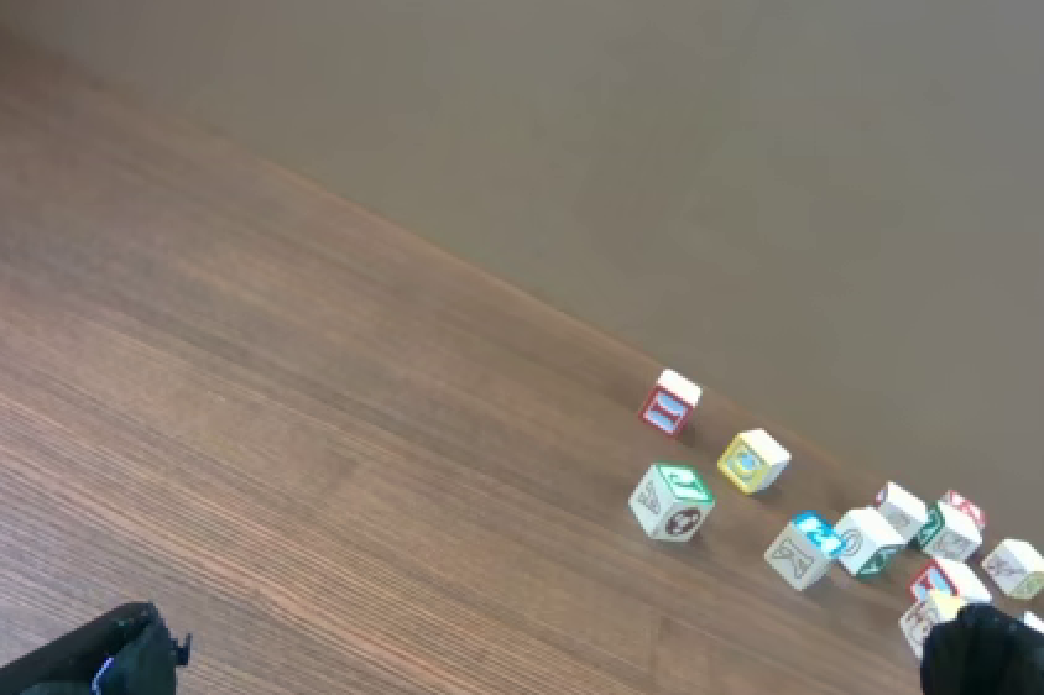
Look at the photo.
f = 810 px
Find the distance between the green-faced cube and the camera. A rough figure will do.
17 inches

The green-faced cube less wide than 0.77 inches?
no

